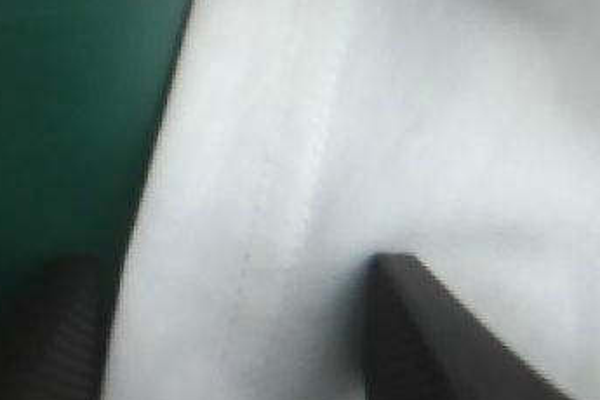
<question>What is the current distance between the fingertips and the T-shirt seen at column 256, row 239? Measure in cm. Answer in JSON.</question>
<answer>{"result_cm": 1.2}</answer>
